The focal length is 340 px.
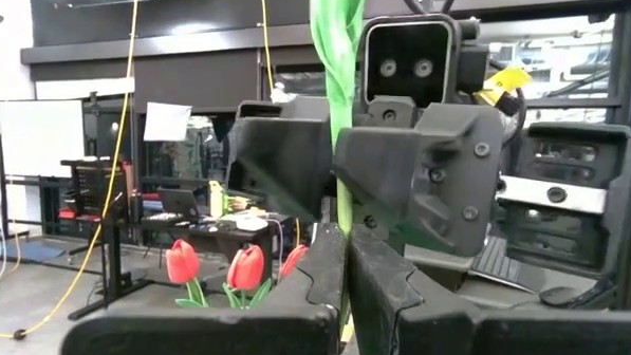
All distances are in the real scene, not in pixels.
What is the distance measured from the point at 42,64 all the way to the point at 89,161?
2.800 meters

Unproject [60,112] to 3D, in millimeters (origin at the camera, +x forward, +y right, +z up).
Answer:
(3491, -2618, 668)

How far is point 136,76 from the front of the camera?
3.606m

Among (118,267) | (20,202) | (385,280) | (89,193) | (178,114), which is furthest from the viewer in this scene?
(20,202)

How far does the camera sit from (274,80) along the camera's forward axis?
3.455m

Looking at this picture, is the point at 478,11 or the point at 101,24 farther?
the point at 101,24

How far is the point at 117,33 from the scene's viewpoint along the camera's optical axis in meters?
3.617

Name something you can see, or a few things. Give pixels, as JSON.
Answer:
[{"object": "green stem", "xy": [338, 72]}]

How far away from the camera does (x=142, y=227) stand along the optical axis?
2172 mm

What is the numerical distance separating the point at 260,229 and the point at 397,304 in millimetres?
2053

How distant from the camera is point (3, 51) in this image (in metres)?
3.894

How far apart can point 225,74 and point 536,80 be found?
2.929 m

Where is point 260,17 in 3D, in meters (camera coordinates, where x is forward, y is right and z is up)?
(3.268, -0.525, 1.529)

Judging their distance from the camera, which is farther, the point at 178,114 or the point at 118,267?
the point at 178,114

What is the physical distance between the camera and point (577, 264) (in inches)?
5.36

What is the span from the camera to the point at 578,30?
2936mm

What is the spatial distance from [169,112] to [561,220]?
351.7 cm

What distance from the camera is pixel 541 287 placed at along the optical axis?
87.1 centimetres
